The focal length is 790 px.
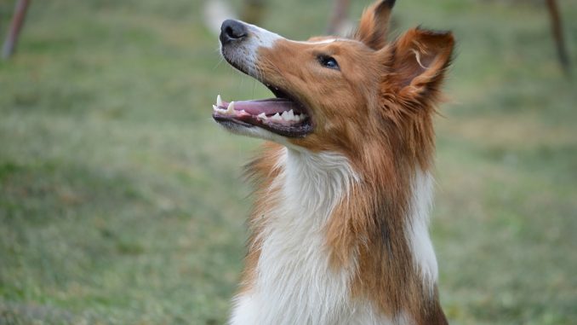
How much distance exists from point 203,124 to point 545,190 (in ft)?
18.5

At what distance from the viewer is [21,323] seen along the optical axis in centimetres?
478

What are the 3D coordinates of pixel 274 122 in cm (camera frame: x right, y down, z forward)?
(-7, -20, 399)

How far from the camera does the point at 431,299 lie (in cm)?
425

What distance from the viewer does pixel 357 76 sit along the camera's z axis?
4203 mm

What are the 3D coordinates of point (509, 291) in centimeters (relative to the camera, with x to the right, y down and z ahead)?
(226, 132, 809)

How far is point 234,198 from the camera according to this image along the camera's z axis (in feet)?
31.8

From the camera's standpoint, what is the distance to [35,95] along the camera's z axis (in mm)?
13086

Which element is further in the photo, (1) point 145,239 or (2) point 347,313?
(1) point 145,239

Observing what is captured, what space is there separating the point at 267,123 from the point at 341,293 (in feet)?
3.03

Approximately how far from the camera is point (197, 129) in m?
13.0

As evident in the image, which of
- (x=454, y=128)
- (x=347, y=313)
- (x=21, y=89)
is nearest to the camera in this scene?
(x=347, y=313)

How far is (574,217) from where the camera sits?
422 inches

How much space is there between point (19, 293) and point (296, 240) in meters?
2.60

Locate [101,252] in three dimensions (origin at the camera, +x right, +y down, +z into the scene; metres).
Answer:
(-1.72, 0.83, 7.29)

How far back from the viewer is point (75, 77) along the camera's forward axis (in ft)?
48.2

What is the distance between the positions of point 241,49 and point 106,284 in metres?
3.30

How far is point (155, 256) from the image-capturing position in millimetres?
7582

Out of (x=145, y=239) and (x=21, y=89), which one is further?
(x=21, y=89)

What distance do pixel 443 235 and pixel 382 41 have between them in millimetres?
5537

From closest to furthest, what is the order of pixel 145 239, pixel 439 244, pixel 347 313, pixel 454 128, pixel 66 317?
pixel 347 313, pixel 66 317, pixel 145 239, pixel 439 244, pixel 454 128

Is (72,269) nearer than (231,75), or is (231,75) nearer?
(72,269)

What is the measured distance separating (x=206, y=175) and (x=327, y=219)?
20.5ft
